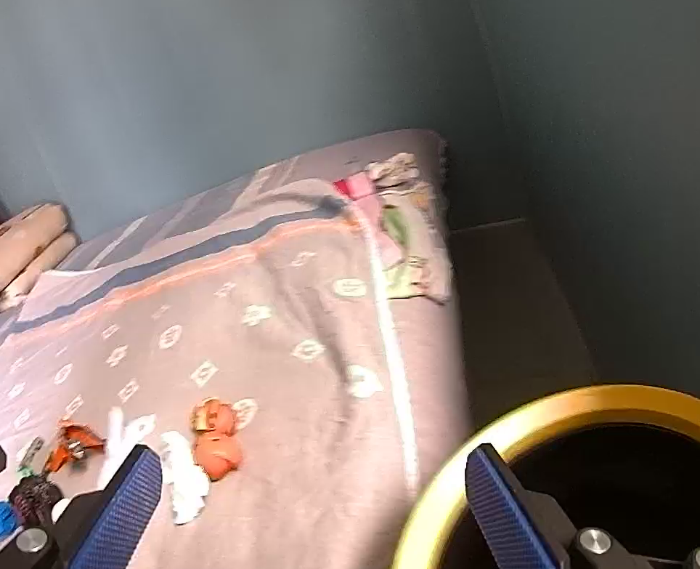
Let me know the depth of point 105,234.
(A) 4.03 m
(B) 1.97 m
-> (B)
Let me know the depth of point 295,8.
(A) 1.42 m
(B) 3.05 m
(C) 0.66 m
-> (A)
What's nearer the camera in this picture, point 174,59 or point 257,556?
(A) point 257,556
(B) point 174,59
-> (A)
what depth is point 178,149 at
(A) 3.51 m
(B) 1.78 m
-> (B)
